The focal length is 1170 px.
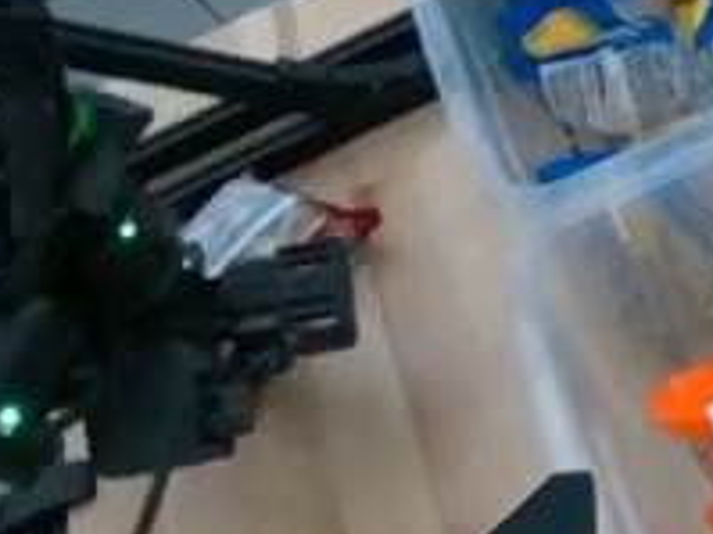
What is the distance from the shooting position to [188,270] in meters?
0.543

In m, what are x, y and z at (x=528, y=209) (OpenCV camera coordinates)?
(0.066, -0.022, 0.438)

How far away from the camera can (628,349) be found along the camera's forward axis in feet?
1.491

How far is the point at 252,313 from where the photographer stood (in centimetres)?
55.0

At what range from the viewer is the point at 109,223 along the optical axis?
468 millimetres

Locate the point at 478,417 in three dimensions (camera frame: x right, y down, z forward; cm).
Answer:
(6.2, 7.5, 57.2)

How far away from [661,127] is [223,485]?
288mm

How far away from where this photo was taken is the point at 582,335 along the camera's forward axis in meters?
0.429

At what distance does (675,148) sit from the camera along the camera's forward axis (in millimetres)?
425

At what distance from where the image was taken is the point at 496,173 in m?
0.458

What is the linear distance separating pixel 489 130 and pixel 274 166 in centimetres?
28.9

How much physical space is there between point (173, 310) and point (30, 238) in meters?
0.099

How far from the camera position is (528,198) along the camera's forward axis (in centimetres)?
44.1

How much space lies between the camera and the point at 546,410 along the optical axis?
14.77 inches

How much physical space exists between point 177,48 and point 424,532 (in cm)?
31.8

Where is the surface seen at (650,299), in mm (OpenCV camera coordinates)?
(118, 13, 452)
